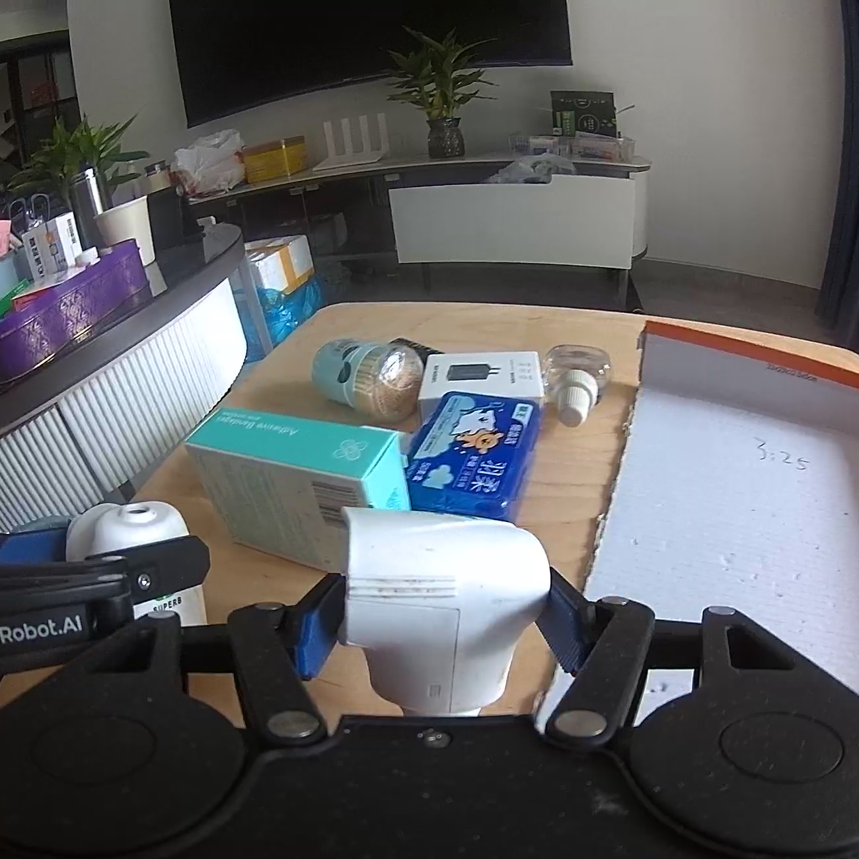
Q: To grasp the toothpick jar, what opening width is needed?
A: 44 mm.
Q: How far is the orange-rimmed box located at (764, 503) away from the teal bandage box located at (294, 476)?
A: 235 mm.
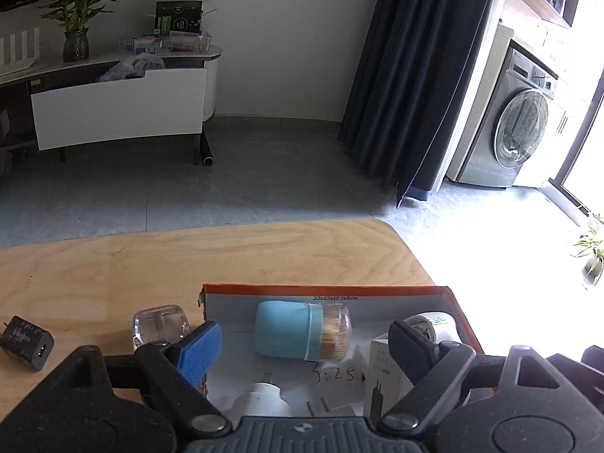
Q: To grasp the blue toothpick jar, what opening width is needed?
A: 43 mm.
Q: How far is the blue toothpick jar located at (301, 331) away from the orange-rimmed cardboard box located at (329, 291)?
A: 52 mm.
